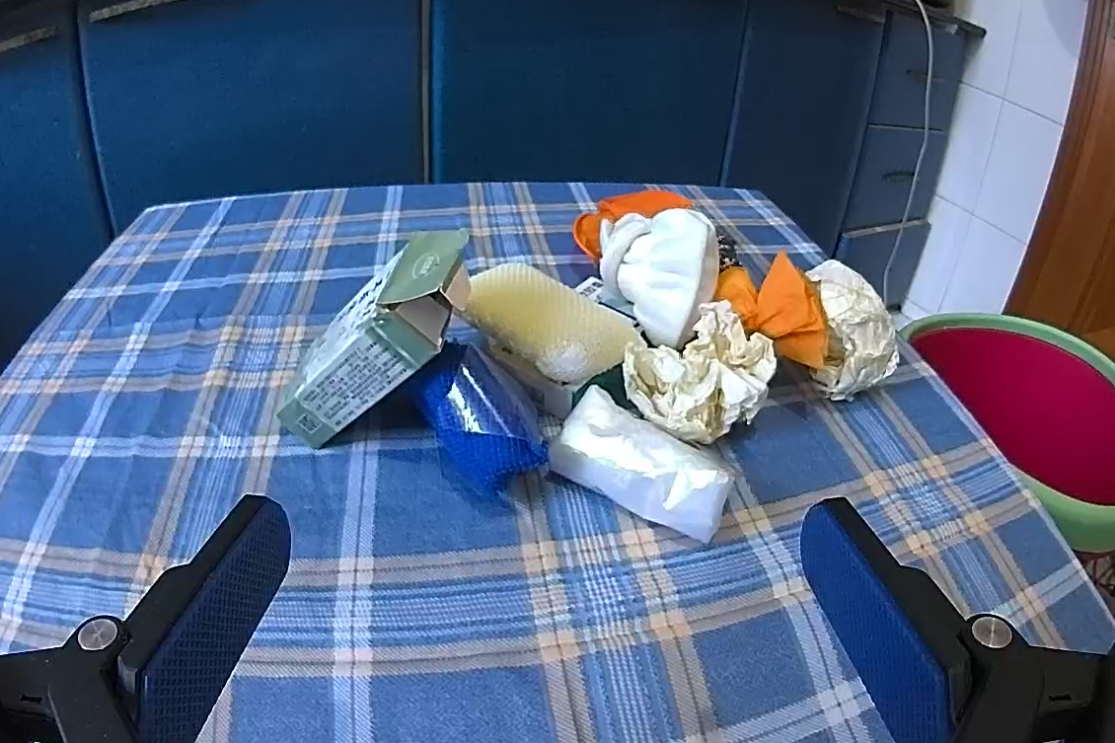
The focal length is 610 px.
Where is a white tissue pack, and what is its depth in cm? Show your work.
Pixel: (639, 465)
Edges: (621, 507), (663, 432)
Size in pixels = √((663 - 621)² + (507 - 432)²) = 86 px
Physical size ≈ 3.3 cm
Depth = focal length · physical size / size in pixels = 610 · 3.3 / 86 = 23.4 cm
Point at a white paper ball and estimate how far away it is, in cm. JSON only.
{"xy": [856, 332], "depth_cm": 26.1}
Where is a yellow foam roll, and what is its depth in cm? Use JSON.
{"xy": [556, 322], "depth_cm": 26.4}
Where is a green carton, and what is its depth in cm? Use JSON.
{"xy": [368, 356], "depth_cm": 21.8}
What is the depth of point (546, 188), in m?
0.501
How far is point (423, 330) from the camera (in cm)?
21.4
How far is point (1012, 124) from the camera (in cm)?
103.6
